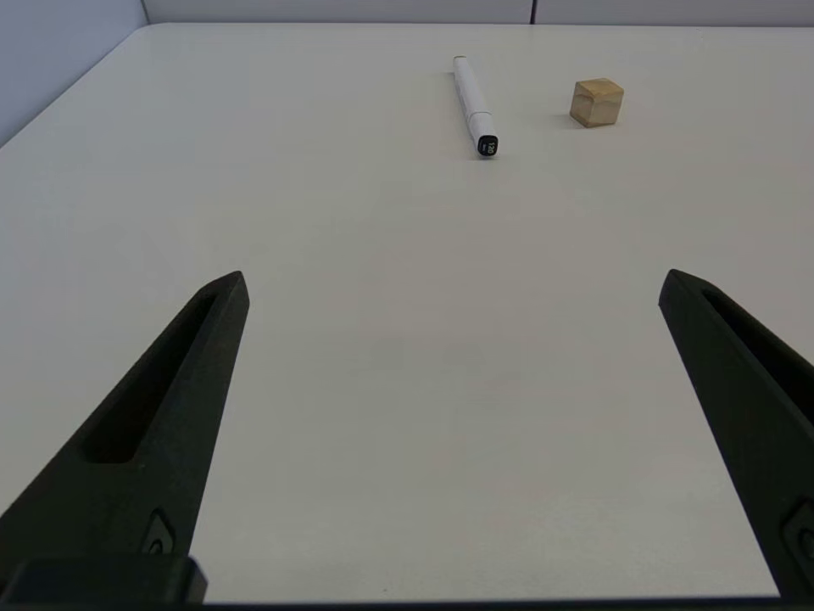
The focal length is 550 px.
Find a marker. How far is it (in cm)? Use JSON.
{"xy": [477, 115], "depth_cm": 37.3}
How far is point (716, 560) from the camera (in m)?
0.170
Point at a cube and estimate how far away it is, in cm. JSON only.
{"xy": [599, 94], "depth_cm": 38.0}
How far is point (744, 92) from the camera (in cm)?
44.5
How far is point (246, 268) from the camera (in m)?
0.277
